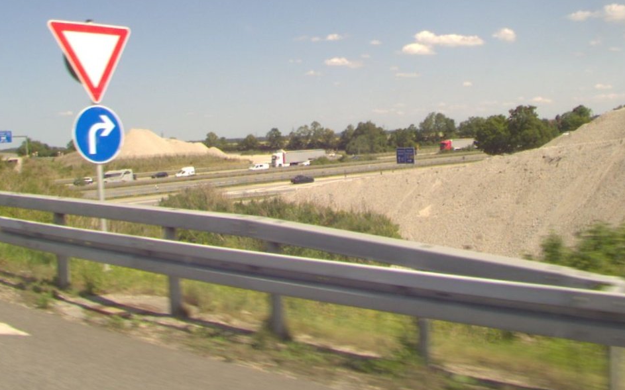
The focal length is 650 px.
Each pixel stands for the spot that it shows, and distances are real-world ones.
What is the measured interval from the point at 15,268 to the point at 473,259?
2850 cm

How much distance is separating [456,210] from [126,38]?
33.3 meters

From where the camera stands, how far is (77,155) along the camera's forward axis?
8.84 meters

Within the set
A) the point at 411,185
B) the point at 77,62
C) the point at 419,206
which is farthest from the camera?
the point at 411,185

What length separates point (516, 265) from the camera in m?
31.9

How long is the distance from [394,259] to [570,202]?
1049 centimetres

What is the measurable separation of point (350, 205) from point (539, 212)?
1965 cm

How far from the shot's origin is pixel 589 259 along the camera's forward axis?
7863 mm

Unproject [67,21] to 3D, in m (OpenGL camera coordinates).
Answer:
(-3.23, 2.20, -8.43)

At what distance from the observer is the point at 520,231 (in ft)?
112

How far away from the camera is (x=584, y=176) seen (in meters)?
34.5

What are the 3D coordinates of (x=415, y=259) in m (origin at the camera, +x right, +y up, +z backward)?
(5.86, -3.51, -37.39)

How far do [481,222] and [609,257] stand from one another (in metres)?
29.0

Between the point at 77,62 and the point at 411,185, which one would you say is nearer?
the point at 77,62

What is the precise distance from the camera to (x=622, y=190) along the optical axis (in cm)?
3081

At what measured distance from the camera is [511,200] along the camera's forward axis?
36.7 m

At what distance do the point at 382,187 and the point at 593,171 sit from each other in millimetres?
19447

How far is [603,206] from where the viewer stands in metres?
30.9

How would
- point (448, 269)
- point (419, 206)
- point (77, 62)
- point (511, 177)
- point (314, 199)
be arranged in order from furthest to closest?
1. point (314, 199)
2. point (419, 206)
3. point (511, 177)
4. point (448, 269)
5. point (77, 62)

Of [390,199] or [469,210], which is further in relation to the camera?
[390,199]

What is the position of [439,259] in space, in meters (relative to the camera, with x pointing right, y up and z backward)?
(7.00, -3.32, -36.04)

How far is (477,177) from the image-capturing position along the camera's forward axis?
42441 mm

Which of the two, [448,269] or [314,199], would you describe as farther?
[314,199]
